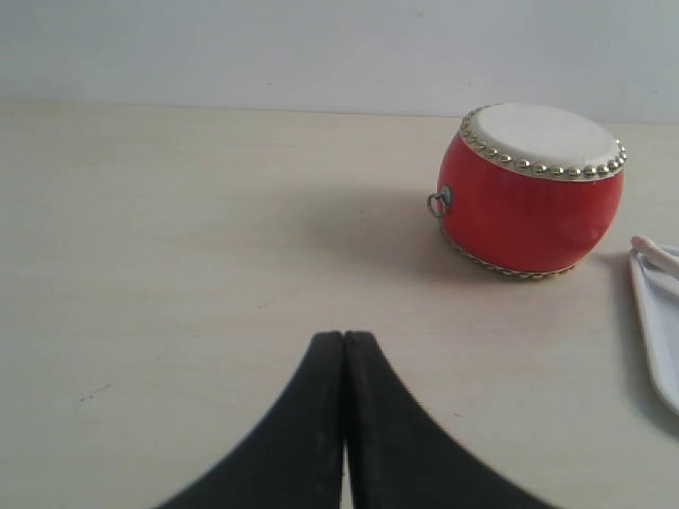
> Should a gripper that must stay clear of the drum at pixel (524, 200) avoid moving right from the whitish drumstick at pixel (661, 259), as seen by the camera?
no
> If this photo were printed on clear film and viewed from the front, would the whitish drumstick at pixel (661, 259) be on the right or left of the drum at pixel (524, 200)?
right
